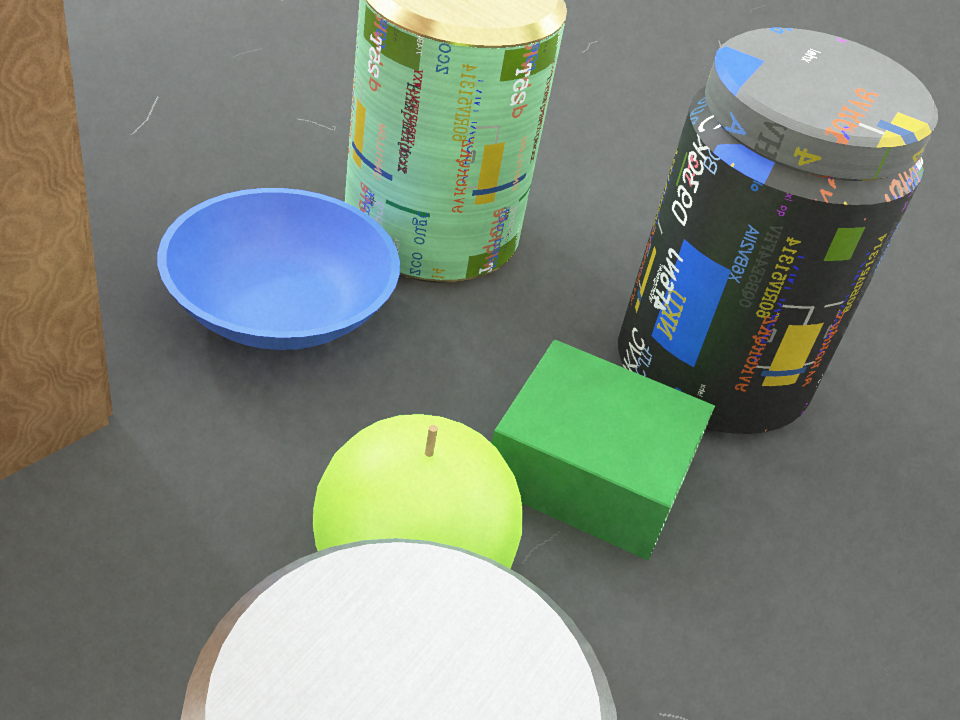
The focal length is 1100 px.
Compare the depth of the jar at <774, 221> and the can at <450, 126>; which is closer to the camera?
the jar

How far back from the lens is the bowl at <278, 267>?
42.5 centimetres

For this image, is the camera closer to the block at <600, 446> or not, when compared with point <534, 187>?
yes

Find the distance between point <636, 465> and the camera.
34.4 centimetres

What's the range from the camera to point <162, 247>?
39.3 centimetres

Roughly how much farther back than point <547, 587> is point <871, 289>?
14.0 centimetres

Need depth of point <251, 306> from the camera.
40.7 centimetres

Judge whether point <305, 514> lies more than 56 centimetres away from the camera.
no

